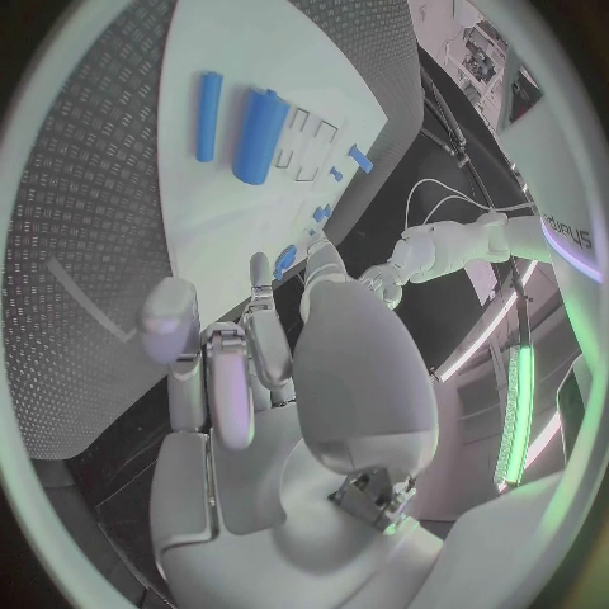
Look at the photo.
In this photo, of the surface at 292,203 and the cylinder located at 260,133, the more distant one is the surface at 292,203.
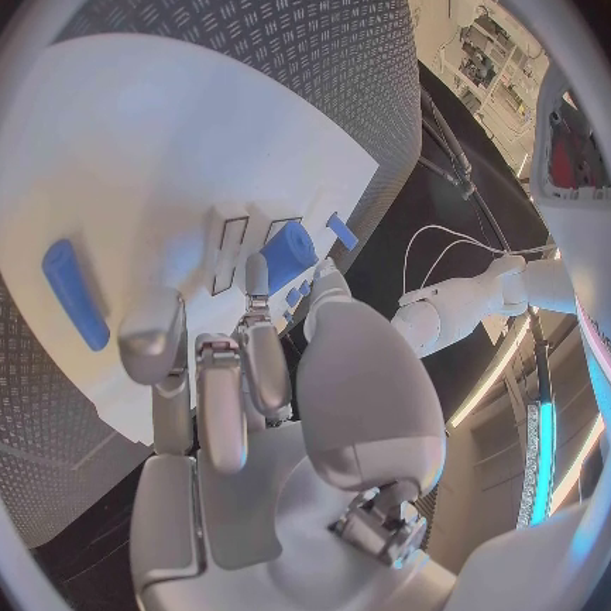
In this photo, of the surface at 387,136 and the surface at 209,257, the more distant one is the surface at 387,136.
